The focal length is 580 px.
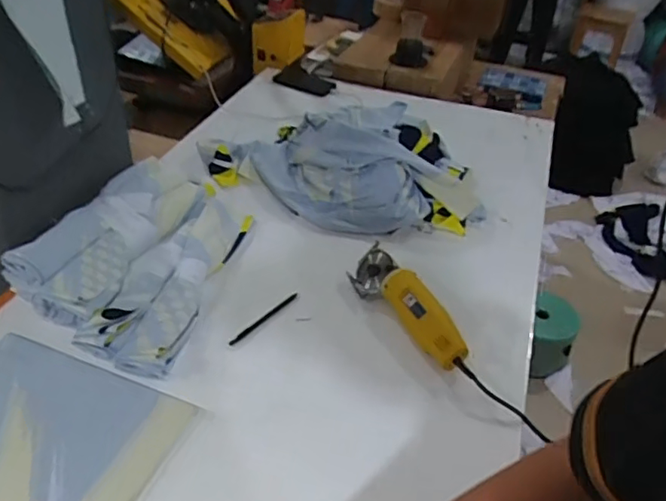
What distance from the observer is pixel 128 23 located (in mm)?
1687

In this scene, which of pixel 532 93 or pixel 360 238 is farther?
pixel 532 93

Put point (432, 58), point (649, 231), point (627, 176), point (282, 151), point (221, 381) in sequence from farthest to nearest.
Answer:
1. point (627, 176)
2. point (649, 231)
3. point (432, 58)
4. point (282, 151)
5. point (221, 381)

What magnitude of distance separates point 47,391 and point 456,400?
0.533 meters

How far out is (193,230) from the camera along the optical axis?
0.972m

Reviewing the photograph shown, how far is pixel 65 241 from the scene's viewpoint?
85.7 centimetres

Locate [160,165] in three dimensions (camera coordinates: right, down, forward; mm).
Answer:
(-330, -162, 1098)

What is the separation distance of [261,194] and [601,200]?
181.1 cm

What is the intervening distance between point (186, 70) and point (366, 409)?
1347mm

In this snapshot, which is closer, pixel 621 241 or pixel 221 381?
pixel 221 381

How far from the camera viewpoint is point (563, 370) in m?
1.699

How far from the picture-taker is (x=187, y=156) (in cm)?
116.5

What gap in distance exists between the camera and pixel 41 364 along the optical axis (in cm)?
78.0

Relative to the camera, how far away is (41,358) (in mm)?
789

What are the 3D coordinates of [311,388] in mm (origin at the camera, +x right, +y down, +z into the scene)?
(-29, 187, 782)

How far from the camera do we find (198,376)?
0.779 meters

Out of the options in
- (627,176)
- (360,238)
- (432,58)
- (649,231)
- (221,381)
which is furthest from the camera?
(627,176)

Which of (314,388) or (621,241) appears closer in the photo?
(314,388)

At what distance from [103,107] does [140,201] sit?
0.584ft

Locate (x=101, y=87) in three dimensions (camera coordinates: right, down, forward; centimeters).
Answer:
(-39.8, -28.1, 99.1)

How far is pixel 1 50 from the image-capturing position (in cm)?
78.6

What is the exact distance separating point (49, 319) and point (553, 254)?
5.769 feet

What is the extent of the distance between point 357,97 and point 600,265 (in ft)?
3.915
